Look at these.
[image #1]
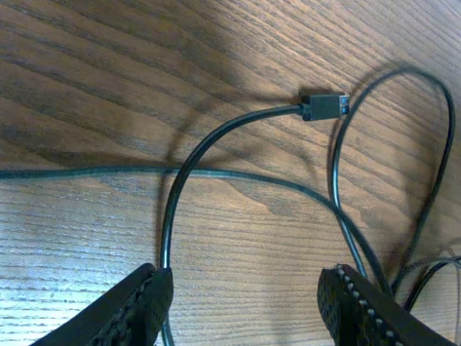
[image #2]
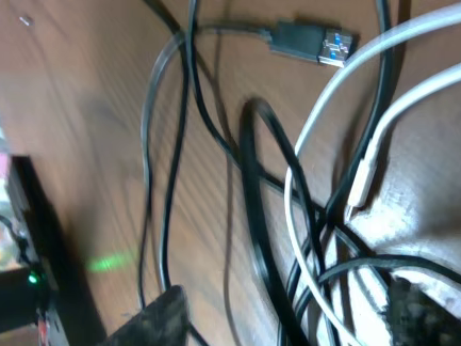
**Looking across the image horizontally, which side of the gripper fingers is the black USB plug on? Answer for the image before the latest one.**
right

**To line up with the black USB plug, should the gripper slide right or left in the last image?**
right

